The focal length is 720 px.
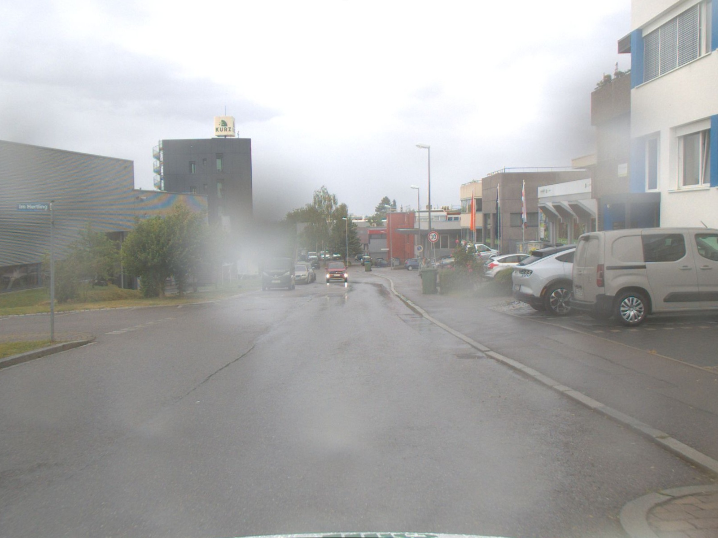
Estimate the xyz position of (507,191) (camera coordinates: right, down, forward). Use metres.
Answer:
(13.67, -6.80, 66.88)

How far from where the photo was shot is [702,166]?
1955 cm

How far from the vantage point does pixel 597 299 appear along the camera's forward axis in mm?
14150

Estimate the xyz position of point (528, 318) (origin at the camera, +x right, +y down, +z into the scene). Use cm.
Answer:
(389, 107, 1669)

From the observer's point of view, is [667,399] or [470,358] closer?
[667,399]

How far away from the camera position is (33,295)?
127ft

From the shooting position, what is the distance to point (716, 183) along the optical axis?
1826 centimetres

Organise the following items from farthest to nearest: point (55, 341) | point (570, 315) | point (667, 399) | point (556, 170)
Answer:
point (556, 170), point (570, 315), point (55, 341), point (667, 399)

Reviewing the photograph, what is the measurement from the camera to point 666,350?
10603 millimetres

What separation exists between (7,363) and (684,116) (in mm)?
17639

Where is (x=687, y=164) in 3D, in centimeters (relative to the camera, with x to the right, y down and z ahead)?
(932, -282, 2078)

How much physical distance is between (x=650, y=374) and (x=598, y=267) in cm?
521

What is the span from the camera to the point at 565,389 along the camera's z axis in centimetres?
844

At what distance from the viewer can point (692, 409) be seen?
279 inches

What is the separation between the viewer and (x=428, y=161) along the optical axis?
41.6m

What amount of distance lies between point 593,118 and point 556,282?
18.5 metres

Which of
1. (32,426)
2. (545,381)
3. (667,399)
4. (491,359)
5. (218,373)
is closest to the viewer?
(32,426)

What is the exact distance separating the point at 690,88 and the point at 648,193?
10.1 feet

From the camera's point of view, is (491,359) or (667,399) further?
(491,359)

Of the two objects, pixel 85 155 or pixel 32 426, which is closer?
pixel 32 426

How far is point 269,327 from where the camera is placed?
1705cm

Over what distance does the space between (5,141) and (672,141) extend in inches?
1373

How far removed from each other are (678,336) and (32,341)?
12.1m
